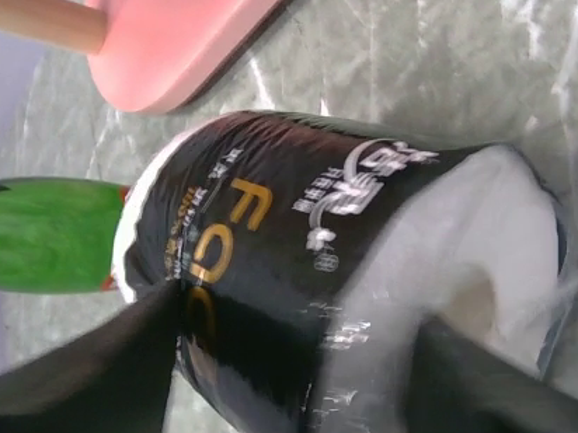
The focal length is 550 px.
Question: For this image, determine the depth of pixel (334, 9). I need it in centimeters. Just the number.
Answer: 25.3

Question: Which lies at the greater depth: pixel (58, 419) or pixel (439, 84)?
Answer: pixel (439, 84)

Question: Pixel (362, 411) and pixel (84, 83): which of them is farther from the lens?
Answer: pixel (84, 83)

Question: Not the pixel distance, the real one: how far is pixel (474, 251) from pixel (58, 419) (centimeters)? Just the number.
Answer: 9.0

